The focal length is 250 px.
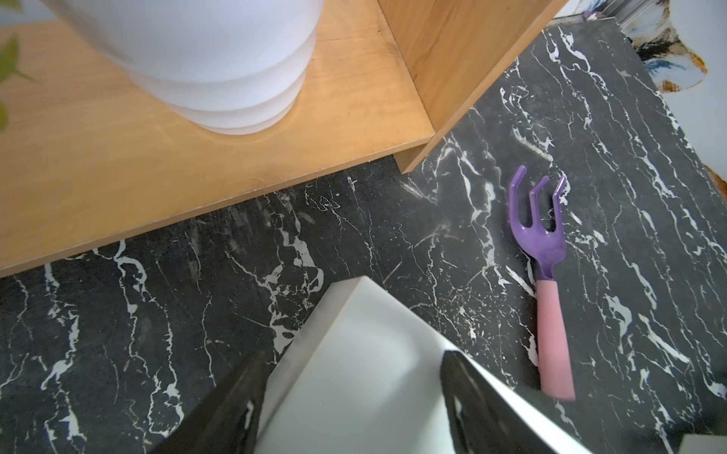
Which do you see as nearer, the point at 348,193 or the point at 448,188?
the point at 348,193

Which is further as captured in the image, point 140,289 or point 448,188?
point 448,188

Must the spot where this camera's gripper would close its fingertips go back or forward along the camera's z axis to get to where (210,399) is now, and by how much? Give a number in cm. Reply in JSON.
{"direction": "back", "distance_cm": 2.5}

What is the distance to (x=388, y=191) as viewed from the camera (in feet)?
0.84

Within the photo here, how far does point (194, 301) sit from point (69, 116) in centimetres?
13.7

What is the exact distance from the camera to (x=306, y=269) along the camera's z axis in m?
0.23

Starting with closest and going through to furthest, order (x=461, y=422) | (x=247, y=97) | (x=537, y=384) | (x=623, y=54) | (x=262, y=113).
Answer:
(x=461, y=422) < (x=247, y=97) < (x=262, y=113) < (x=537, y=384) < (x=623, y=54)

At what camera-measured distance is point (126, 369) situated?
191mm

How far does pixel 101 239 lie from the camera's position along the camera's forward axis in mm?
141

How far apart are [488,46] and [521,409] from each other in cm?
16.3

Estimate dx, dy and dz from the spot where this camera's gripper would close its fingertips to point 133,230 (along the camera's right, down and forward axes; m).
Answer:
(-0.128, -0.046, 0.050)

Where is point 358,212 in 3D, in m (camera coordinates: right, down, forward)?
(0.002, -0.010, 0.245)

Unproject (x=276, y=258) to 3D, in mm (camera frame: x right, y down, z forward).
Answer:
(-70, 29, 224)

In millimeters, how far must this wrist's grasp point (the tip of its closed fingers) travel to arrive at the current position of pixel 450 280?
178

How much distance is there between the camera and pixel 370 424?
8.2 cm

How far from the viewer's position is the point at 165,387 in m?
0.19

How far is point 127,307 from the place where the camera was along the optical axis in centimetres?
19.9

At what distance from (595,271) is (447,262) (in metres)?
0.18

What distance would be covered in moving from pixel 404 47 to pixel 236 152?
14.5 cm

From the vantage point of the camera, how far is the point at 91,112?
150 millimetres

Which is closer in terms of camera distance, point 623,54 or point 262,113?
point 262,113

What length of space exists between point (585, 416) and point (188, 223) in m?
0.41

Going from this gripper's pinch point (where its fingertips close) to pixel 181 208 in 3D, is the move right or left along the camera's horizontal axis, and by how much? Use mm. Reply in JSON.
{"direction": "left", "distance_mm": 103}

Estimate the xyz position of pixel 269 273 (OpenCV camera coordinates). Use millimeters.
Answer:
(-75, 41, 221)

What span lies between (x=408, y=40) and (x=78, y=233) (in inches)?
9.41

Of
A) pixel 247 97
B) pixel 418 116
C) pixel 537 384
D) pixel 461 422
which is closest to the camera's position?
pixel 461 422

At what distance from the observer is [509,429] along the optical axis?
6.4cm
